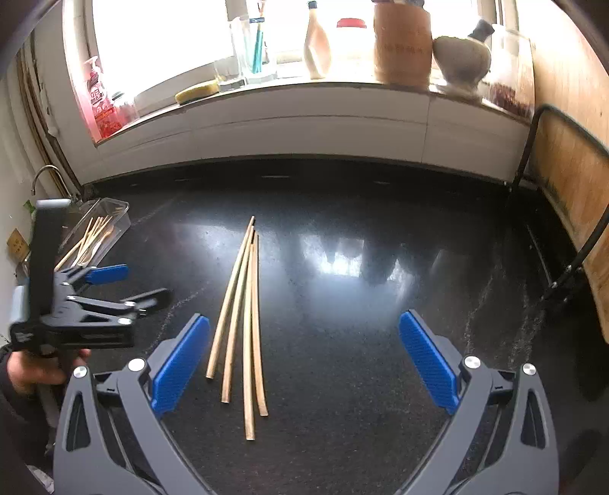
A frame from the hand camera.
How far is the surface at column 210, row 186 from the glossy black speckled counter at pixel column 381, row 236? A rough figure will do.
around 14 in
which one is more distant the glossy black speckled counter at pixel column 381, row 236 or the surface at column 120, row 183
the surface at column 120, row 183
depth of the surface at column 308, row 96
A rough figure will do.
around 12 in
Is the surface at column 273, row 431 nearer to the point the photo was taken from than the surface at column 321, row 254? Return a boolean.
true
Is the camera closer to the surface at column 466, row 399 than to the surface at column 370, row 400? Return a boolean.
true
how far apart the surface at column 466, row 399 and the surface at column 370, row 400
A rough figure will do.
around 6 in
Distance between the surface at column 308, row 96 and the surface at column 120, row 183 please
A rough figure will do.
around 25 in
